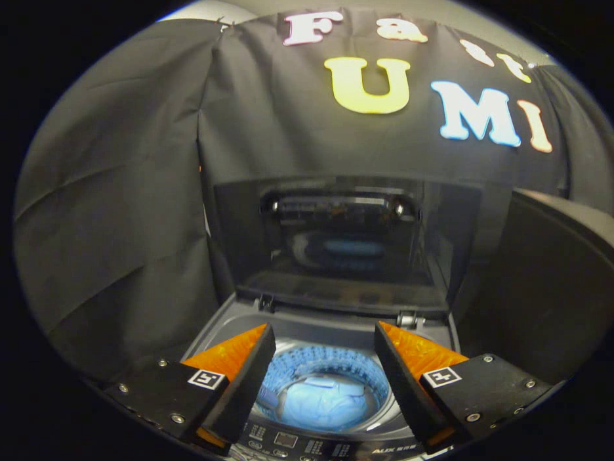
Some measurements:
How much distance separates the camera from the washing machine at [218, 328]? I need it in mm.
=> 296 millimeters
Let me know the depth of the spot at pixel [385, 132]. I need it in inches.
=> 25.6 inches
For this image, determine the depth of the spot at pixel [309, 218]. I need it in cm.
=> 27.3 centimeters
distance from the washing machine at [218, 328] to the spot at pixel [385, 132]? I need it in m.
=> 0.797 meters
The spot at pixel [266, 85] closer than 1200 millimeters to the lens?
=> Yes
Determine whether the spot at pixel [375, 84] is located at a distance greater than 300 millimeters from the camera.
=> Yes
